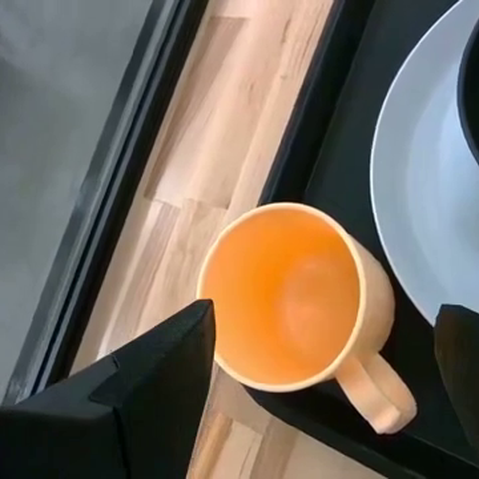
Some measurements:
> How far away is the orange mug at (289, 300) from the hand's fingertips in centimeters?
16.5 cm
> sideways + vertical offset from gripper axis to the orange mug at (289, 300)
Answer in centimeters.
left by 0.9 cm; down by 7.1 cm
